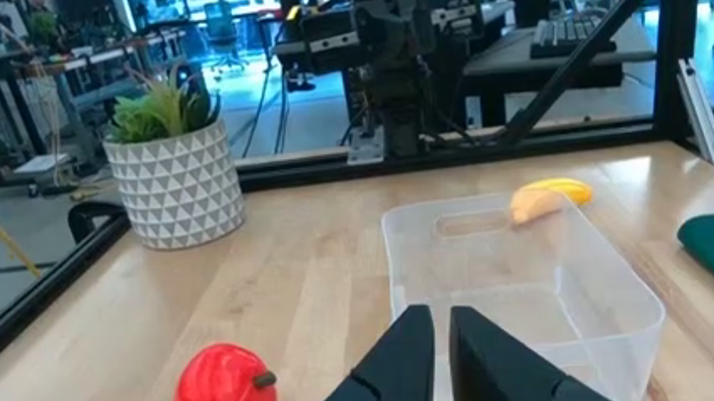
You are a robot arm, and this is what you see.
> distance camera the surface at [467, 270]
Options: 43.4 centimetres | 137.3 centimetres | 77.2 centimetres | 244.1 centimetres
43.4 centimetres
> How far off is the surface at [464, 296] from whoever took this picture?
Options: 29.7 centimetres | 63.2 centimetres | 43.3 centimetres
43.3 centimetres
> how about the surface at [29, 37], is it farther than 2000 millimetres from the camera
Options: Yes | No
Yes
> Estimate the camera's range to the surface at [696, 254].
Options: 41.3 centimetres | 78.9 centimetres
41.3 centimetres
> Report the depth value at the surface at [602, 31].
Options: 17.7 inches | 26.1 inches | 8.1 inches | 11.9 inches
26.1 inches
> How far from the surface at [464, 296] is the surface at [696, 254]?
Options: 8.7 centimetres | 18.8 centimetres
18.8 centimetres
